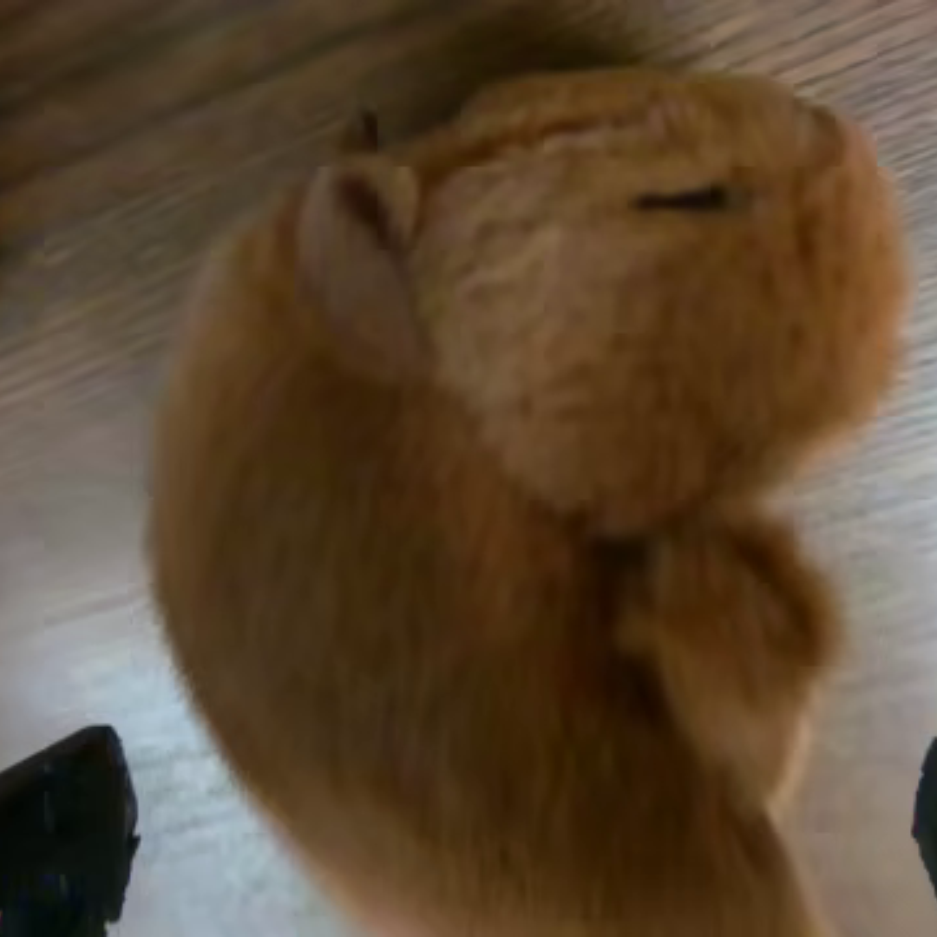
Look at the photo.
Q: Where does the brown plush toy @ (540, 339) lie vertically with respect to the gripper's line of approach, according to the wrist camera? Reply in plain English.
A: In the gripper frame, the vertical correction needed to align with the brown plush toy is 4.9 cm up.
